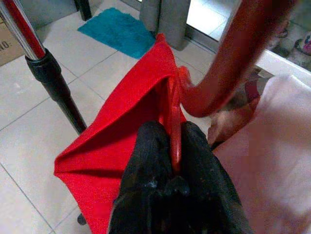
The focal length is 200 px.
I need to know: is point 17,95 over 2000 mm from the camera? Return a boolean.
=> False
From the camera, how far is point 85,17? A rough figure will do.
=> 1256 mm.
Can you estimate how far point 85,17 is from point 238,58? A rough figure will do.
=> 1421 mm.
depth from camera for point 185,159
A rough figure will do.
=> 65 mm.
